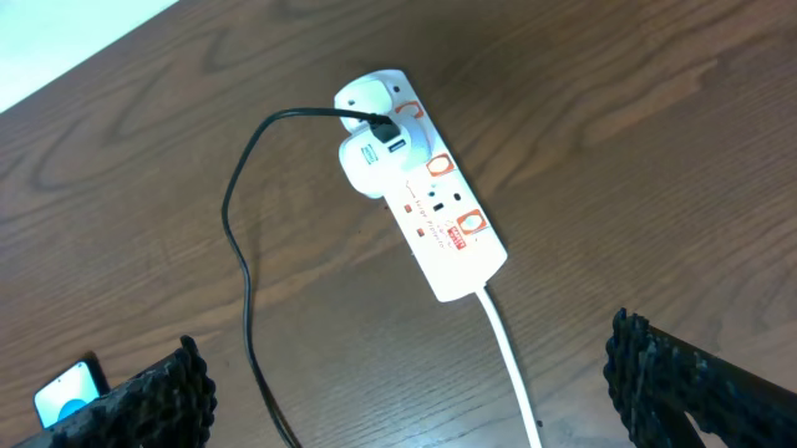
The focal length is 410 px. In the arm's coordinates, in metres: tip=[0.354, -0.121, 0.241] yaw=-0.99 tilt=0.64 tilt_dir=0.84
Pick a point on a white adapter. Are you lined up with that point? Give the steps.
White adapter: pixel (369, 164)
Spot straight below the gripper: (452, 319)
Error right in the image ≈ -0.056 m
Error up in the image ≈ 0.117 m
Image right, in the arm's axes = (cos(yaw), sin(yaw)) = (cos(-0.99), sin(-0.99)) = (0.549, -0.836)
Image up, in the arm's axes = (-sin(yaw), cos(yaw)) = (0.836, 0.549)
Move = error right × image right + error up × image up = -0.056 × (0.549, -0.836) + 0.117 × (0.836, 0.549) = (0.067, 0.111) m
Goal = tip + move = (0.354, -0.121) + (0.067, 0.111) = (0.421, -0.010) m
Length of the move = √(0.067² + 0.111²) = 0.130 m
Lined up (within 0.02 m)? 0.130 ≥ 0.02, so no
